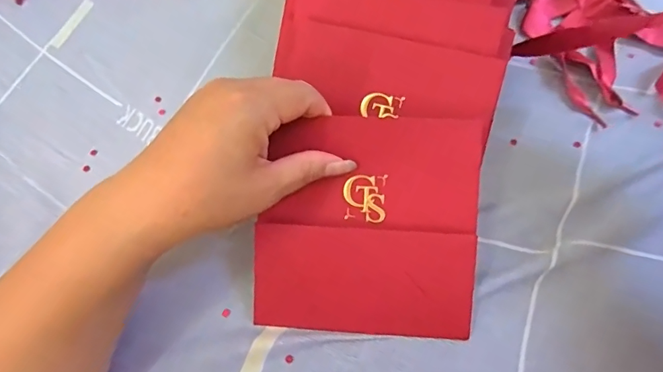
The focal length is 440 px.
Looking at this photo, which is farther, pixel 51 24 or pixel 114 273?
pixel 51 24

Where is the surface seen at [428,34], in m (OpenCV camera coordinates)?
(0.066, -0.103, 0.303)

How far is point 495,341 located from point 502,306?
2.3 cm

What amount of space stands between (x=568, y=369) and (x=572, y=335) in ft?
0.069

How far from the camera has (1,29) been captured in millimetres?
404

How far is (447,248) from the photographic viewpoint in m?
0.278

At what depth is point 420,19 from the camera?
0.304 meters

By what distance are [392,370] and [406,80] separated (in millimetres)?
188

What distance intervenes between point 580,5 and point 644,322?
0.254 m

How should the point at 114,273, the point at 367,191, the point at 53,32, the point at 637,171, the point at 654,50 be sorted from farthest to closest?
the point at 53,32
the point at 654,50
the point at 637,171
the point at 367,191
the point at 114,273

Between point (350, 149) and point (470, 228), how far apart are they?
0.090 meters

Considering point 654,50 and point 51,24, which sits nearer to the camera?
point 654,50

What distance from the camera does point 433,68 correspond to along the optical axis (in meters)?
0.300

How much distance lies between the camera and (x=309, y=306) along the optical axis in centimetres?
29.1

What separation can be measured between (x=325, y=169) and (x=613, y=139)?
0.230 m

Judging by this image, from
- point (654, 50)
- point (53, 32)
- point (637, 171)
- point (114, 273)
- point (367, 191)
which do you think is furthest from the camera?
point (53, 32)

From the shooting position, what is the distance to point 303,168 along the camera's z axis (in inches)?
10.24

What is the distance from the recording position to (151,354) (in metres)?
0.288

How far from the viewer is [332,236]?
288mm

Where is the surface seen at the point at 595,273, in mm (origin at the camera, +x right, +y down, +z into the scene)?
(173, 58, 293)

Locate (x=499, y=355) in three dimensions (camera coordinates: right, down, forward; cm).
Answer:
(10.6, 10.7, 28.1)

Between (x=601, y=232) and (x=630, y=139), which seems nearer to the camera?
(x=601, y=232)

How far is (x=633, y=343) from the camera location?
0.282m
